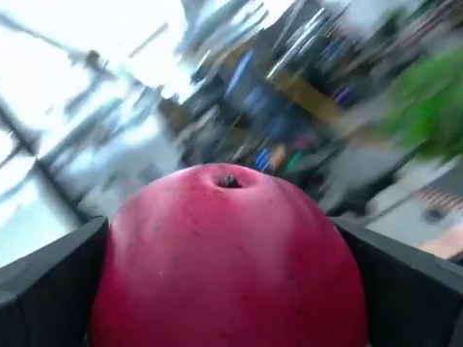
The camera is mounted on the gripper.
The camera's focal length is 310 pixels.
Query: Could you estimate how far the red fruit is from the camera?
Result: 0.07 metres
